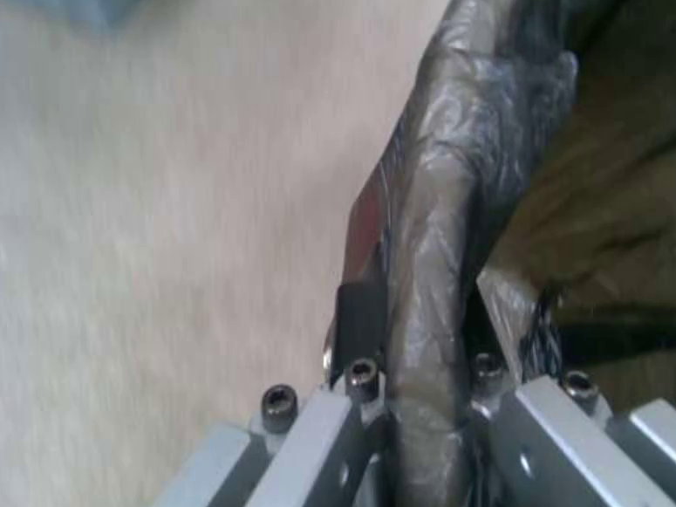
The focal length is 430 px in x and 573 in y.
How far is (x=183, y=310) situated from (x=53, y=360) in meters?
0.12

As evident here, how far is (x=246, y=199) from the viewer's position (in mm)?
465

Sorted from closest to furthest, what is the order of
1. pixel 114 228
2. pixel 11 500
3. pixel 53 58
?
pixel 11 500 → pixel 114 228 → pixel 53 58

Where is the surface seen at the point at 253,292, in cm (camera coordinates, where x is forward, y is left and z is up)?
(42.3, 8.2, -2.9)

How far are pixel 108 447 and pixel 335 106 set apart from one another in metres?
0.35

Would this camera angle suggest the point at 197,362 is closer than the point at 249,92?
Yes

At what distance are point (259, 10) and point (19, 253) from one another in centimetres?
35.5

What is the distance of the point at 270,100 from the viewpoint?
520 millimetres

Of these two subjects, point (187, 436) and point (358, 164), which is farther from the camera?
point (358, 164)

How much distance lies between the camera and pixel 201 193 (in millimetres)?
468

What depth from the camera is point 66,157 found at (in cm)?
48.6

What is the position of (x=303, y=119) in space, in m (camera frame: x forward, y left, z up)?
(0.510, 0.040, 0.117)

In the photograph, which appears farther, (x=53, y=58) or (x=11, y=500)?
(x=53, y=58)

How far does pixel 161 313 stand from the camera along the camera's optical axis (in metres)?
0.41

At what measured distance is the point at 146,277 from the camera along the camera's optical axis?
43.0 cm

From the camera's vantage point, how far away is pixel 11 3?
1.888 ft

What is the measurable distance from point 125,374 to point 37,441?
0.07 meters

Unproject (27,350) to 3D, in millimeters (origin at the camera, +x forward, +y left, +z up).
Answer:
(401, 280, -66)

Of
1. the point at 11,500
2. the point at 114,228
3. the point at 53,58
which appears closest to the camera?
the point at 11,500

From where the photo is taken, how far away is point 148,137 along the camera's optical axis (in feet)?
1.63

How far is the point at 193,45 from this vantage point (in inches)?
21.93

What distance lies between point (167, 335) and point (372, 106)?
11.79 inches

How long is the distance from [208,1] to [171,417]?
0.42 meters
